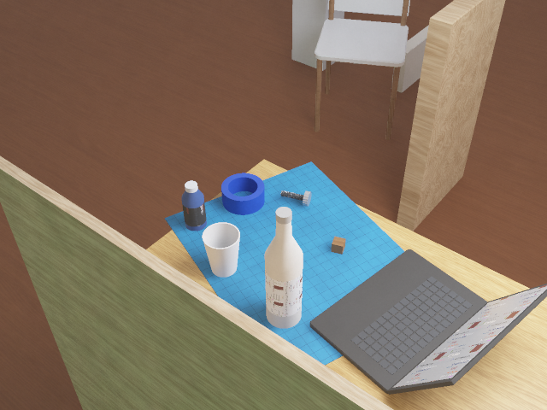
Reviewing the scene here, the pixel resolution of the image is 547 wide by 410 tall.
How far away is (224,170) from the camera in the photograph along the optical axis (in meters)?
3.185

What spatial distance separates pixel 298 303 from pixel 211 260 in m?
0.233

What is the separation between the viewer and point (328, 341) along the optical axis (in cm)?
131.8

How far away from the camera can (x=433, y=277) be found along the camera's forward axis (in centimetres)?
144.1

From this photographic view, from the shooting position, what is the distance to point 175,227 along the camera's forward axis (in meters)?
1.588

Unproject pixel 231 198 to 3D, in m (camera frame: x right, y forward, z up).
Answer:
(-0.106, 1.595, 0.016)

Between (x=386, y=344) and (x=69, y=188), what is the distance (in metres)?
2.196

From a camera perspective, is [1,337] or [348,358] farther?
[1,337]

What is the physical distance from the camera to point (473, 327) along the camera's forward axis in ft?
4.144

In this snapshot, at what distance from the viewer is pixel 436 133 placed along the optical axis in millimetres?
2533

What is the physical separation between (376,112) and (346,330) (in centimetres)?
239.2

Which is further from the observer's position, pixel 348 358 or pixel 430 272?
pixel 430 272

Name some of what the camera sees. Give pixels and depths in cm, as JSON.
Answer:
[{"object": "bolt", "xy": [298, 196], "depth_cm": 163.5}, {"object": "cup", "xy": [222, 257], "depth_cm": 140.7}]

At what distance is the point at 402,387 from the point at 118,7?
13.361ft

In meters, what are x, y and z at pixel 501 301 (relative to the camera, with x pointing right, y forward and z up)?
(0.470, 1.316, -0.200)

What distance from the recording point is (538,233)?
282.8 centimetres

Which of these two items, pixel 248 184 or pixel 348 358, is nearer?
pixel 348 358

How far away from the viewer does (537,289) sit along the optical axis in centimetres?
124.0
